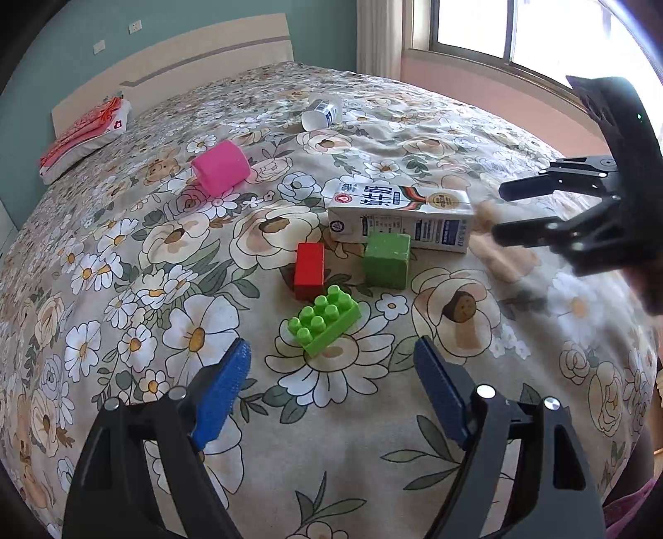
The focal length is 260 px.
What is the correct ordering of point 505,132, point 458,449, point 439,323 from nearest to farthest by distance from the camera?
point 458,449, point 439,323, point 505,132

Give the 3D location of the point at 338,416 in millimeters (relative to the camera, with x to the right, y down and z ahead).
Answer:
(2, 79, 127)

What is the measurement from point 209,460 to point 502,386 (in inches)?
7.19

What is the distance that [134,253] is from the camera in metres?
0.211

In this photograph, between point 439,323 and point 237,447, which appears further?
point 439,323

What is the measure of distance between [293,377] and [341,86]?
2.760ft

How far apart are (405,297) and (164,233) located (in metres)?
0.248

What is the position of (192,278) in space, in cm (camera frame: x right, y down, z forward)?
(-11.8, 0.3, 18.9)

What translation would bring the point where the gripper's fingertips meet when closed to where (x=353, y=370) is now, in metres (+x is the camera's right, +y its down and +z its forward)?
(0.011, 0.022, 0.014)

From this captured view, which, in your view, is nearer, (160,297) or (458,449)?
(458,449)

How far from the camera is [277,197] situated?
0.260 m

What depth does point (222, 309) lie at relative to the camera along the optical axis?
171mm

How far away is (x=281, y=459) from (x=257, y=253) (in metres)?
0.155

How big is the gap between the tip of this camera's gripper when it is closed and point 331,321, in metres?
0.023

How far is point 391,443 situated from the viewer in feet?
0.372

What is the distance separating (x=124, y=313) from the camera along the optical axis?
165 millimetres

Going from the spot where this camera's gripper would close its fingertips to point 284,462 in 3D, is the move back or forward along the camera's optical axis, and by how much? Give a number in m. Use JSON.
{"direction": "back", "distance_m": 0.021}

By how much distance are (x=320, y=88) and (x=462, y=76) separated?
99.4 centimetres

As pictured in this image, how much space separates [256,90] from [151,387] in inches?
40.98

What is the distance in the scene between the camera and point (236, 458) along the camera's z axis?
109 millimetres

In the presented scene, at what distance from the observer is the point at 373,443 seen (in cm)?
11.4

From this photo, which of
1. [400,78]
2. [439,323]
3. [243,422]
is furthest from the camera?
[400,78]

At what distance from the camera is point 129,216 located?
258mm

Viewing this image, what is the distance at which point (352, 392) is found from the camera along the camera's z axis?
5.35 inches

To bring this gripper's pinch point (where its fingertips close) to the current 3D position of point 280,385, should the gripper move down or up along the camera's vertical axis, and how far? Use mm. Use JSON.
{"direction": "down", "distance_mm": 31}

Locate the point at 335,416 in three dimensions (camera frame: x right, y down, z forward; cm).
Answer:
(0.1, 7.9, 12.7)

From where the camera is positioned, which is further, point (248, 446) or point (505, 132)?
point (505, 132)
